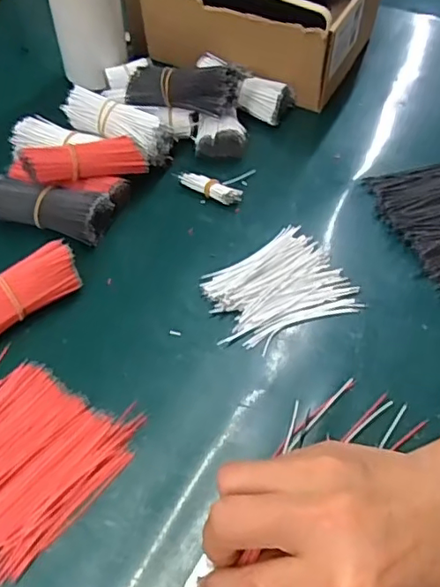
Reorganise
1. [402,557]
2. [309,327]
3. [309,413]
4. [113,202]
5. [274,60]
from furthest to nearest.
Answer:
[274,60]
[113,202]
[309,327]
[309,413]
[402,557]

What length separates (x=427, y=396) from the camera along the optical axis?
352 mm

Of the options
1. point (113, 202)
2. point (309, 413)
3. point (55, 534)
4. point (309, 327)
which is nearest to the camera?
point (55, 534)

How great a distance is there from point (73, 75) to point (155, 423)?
35.2cm

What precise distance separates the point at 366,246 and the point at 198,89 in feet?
0.604

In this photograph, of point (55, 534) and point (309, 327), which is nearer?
point (55, 534)

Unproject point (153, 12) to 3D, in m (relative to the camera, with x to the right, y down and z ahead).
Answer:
(-0.062, -0.264, 0.507)

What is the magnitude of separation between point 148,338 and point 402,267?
0.620ft

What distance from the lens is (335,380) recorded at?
0.358 meters

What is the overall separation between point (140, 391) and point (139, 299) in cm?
7.0

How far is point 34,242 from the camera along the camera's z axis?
0.412 metres

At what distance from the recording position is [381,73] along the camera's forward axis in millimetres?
554

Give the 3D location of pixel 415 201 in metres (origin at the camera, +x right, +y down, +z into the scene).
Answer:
(0.154, -0.073, 0.439)

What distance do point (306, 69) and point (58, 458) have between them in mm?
367

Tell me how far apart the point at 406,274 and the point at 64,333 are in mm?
242

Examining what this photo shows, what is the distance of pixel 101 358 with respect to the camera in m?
0.364

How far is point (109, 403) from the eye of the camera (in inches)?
13.60

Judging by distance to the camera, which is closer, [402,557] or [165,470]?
[402,557]

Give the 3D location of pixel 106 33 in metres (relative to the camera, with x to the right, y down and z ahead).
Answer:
(-0.103, -0.236, 0.490)

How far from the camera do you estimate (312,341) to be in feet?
1.233

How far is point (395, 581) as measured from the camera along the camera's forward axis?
229 millimetres

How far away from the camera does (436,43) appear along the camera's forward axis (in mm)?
586

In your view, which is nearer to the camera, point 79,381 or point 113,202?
point 79,381
